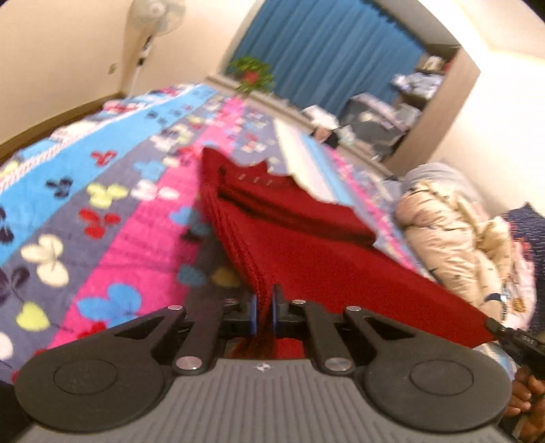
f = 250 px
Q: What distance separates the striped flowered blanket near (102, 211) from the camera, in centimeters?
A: 30.7 centimeters or so.
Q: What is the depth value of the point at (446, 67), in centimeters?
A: 179.0 centimeters, roughly.
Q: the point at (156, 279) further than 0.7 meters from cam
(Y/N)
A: N
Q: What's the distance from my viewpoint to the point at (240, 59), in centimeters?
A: It's about 191.6 centimeters away.
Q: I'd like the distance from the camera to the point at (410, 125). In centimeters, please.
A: 216.1 centimeters from the camera.
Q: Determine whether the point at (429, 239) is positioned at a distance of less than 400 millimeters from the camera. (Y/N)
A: N
